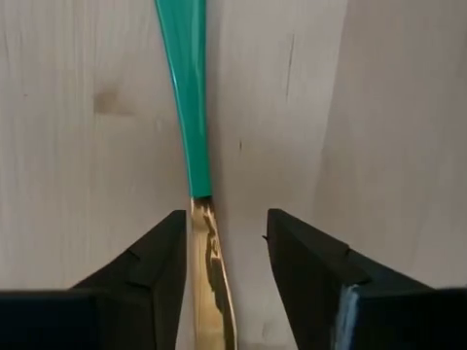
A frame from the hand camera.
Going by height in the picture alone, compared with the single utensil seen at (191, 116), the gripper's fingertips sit lower.
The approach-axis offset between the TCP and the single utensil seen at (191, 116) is 0.028 meters.
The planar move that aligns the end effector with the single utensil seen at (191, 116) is 0.013 meters to the left and 0.033 meters up.
